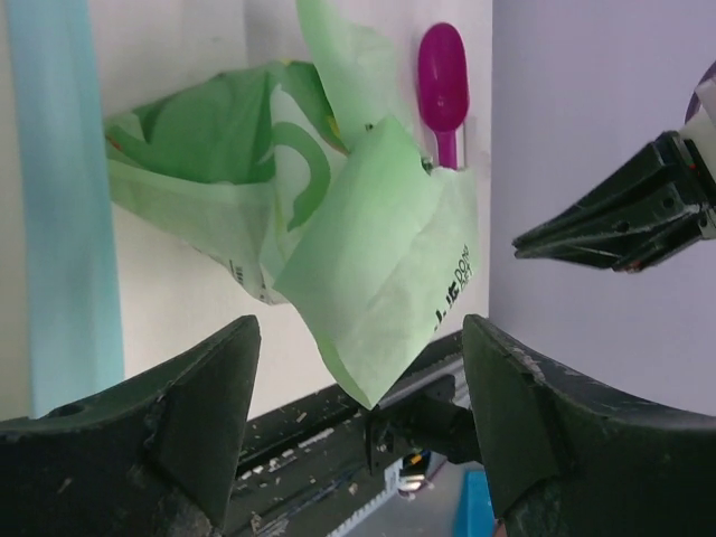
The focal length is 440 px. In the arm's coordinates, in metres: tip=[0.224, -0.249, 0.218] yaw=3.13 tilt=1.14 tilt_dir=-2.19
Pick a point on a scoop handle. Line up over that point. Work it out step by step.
Scoop handle: pixel (445, 139)
Where the gripper would land: (340, 321)
Offset right in the picture ≈ 0.374 m
Offset up in the picture ≈ 0.162 m
Picture right, in the arm's axes = (cos(yaw), sin(yaw)) = (cos(3.13), sin(3.13)) = (-1.000, 0.012)
Picture up, in the arm's axes = (-sin(yaw), cos(yaw)) = (-0.012, -1.000)
Move = offset right × picture right + offset up × picture up = 0.374 × (-1.000, 0.012) + 0.162 × (-0.012, -1.000) = (-0.376, -0.158) m
Goal = tip + move = (0.224, -0.249) + (-0.376, -0.158) = (-0.152, -0.407) m
Length of the move = √((-0.376)² + (-0.158)²) = 0.408 m
Lined up before the move (within 0.02 m)? 0.408 ≥ 0.02, so no
